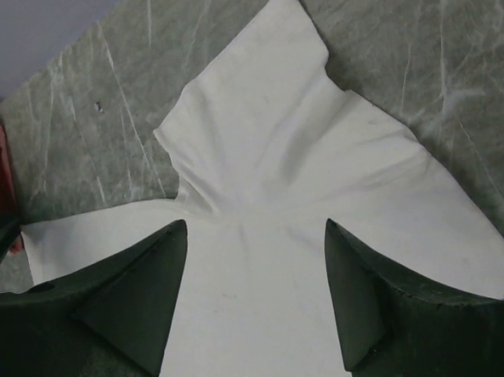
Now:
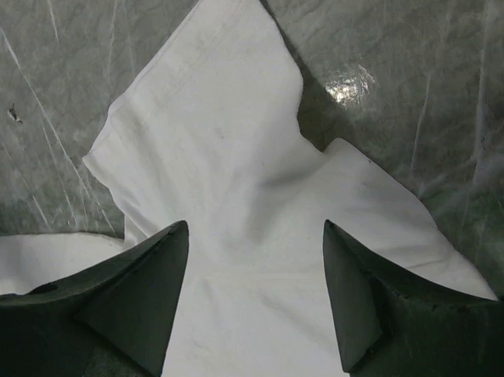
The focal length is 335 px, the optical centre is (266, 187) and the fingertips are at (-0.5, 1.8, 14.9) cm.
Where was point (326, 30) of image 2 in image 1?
[344, 22]
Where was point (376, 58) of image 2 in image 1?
[376, 36]
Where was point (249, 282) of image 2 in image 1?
[278, 219]
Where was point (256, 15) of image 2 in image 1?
[298, 16]
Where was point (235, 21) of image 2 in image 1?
[284, 21]
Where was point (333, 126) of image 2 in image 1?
[349, 83]
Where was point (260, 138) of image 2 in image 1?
[296, 98]
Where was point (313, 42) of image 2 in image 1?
[335, 30]
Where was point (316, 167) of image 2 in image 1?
[336, 114]
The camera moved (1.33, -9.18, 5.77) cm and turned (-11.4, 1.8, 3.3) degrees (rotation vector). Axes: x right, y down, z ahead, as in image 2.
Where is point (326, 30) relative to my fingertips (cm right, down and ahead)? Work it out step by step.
Match in image 1: (344, 22)
Lens distortion: small
With the camera's turn undone = (344, 22) rotated by (11.4, -1.8, -3.3) degrees = (330, -74)
Disparity in y = -74 − 30 = -104 px
Pixels from centre = -74 − 187 = -261 px
Depth = (focal length × move down − pixels from centre × move ahead) ÷ disparity = (335 × (-9.18) − (-261) × 5.77) ÷ (-104) = (-3075.3 − (-1505.97)) ÷ (-104) = -1569.33 ÷ (-104) = 15.1 cm
Right of the camera ≈ 2.8 cm
Down from the camera ≈ -7.2 cm
Offset = (right, down, depth) − fingertips = (2.8, -7.2, 15.1) − (-0.5, 1.8, 14.9) = (3.3, -9.0, 0.2) cm
Between the fingers? no
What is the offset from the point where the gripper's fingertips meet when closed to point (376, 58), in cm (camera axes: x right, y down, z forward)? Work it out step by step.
Match in image 1: (376, 36)
Lens distortion: small
With the camera's turn undone = (376, 36) rotated by (11.4, -1.8, -3.3) degrees = (365, -58)
Disparity in y = -58 − 58 = -116 px
Pixels from centre = -58 − 187 = -245 px
Depth = (focal length × move down − pixels from centre × move ahead) ÷ disparity = (335 × (-9.18) − (-245) × 5.77) ÷ (-116) = (-3075.3 − (-1413.65)) ÷ (-116) = -1661.65 ÷ (-116) = 14.3 cm
Right of the camera = (x − centre x) × depth ÷ focal length = (376 − 266) × 14.3 ÷ 335 = 4.7 cm
Down from the camera = (y − centre y) × depth ÷ focal length = (58 − 187) × 14.3 ÷ 335 = -5.5 cm
Offset = (right, down, depth) − fingertips = (4.7, -5.5, 14.3) − (-0.5, 1.8, 14.9) = (5.2, -7.3, -0.6) cm
Between the fingers? no
